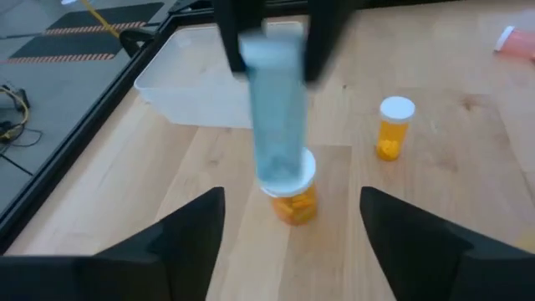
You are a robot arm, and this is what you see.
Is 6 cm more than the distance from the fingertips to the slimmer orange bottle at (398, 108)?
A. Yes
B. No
B
